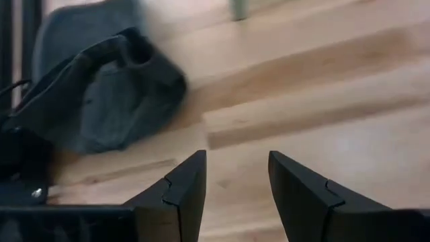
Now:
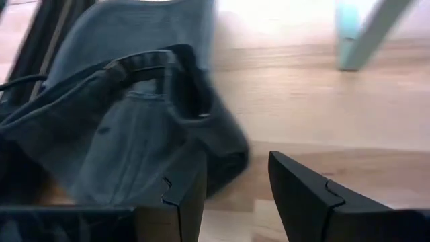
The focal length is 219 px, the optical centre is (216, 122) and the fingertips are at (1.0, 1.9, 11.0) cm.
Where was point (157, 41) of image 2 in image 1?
[107, 31]
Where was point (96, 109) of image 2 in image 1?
[76, 92]
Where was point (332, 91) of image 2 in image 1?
[232, 35]
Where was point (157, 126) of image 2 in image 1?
[128, 89]
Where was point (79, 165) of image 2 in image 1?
[78, 128]
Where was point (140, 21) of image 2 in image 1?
[88, 20]
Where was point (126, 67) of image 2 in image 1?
[91, 56]
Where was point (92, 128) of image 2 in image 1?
[77, 105]
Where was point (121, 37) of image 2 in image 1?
[77, 35]
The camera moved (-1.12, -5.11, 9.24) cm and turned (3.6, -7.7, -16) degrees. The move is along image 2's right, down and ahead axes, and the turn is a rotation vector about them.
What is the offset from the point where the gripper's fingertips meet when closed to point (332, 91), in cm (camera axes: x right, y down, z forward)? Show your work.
Match in image 1: (232, 35)
Lens distortion: small
Corrected for the turn = (232, 35) rotated by (-3.6, 7.7, 16) degrees = (283, 60)
Disparity in x = 283 − 332 = -49 px
Pixels from centre = 283 − 216 = 67 px
Depth = (focal length × move right − pixels from centre × move ahead) ÷ disparity = (219 × (-1.12) − 67 × 9.24) ÷ (-49) = (-245.28 − 619.08) ÷ (-49) = -864.36 ÷ (-49) = 17.6 cm
Right of the camera ≈ 9.5 cm
Down from the camera ≈ -2.6 cm
Offset = (right, down, depth) − fingertips = (9.5, -2.6, 17.6) − (1.0, 1.9, 11.0) = (8.5, -4.5, 6.6) cm
Between the fingers? no
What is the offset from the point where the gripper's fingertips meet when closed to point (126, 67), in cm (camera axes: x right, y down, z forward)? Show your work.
Match in image 1: (91, 56)
Lens distortion: small, but the shift is too small to rely on once the turn is undone
Depth by eye ≈ 20.5 cm
Right of the camera = (x − centre x) × depth ÷ focal length = (126 − 216) × 20.5 ÷ 219 = -8.4 cm
Down from the camera = (y − centre y) × depth ÷ focal length = (67 − 122) × 20.5 ÷ 219 = -5.1 cm
Offset = (right, down, depth) − fingertips = (-8.4, -5.1, 20.5) − (1.0, 1.9, 11.0) = (-9.4, -7.0, 9.5) cm
Between the fingers? no
